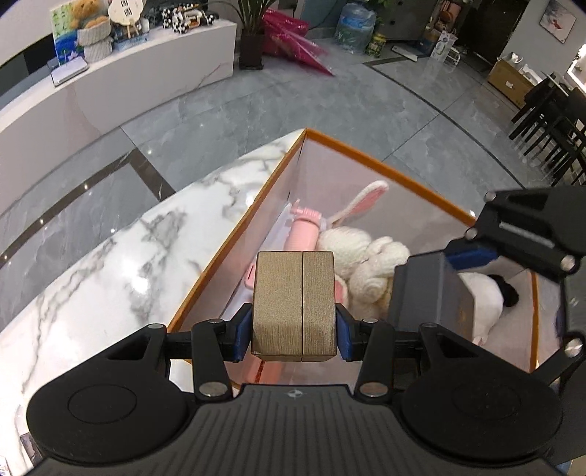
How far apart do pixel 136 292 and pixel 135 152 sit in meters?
0.754

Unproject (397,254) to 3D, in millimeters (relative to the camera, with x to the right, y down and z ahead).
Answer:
(85, 8, 216)

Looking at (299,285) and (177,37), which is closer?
(299,285)

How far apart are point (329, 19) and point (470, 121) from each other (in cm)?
118.4

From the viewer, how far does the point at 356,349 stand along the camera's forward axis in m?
0.098

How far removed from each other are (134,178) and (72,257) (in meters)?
0.310

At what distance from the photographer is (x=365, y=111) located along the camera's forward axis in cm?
110.8

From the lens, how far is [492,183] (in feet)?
3.603

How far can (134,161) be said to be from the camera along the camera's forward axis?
0.754 meters

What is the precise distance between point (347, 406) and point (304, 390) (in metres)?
0.012

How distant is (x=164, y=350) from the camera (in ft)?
0.267

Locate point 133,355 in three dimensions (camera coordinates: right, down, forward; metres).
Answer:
(-0.055, 0.038, 0.075)

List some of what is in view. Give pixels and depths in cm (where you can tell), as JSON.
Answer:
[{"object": "pink bottle", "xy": [302, 234], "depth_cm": 24.5}, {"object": "tan-gold box", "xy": [295, 304], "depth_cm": 12.4}, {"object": "white plush rabbit", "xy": [366, 264], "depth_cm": 22.7}, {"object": "orange-rimmed container", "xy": [234, 234]}, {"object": "white marble table", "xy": [110, 264], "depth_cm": 23.9}, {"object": "dark box", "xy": [429, 293]}]

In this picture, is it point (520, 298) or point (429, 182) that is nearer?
point (520, 298)

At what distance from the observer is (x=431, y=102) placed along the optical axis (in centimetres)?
134.8

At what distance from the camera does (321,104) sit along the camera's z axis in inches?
41.78

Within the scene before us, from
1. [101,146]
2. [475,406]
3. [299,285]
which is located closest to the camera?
[475,406]

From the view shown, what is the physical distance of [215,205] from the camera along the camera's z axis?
0.293m
